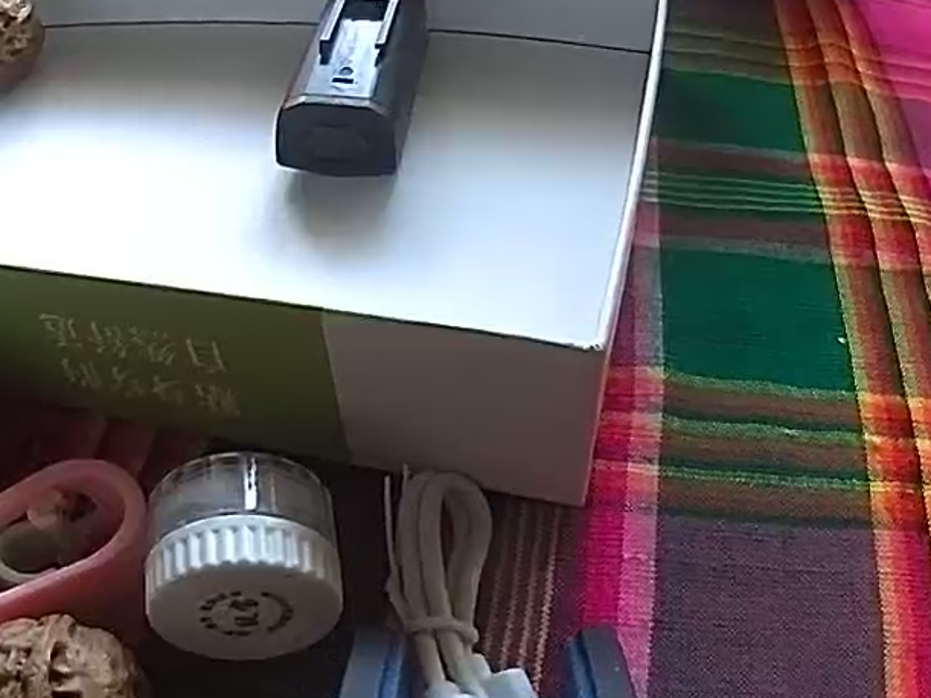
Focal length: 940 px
1. To get the white round cap @ [239, 584] to the horizontal middle of the wrist-camera image, which way does it need to be moved sideways?
right
2. Is the white round cap @ [239, 584] more than 4 centimetres wide? (yes/no)
no
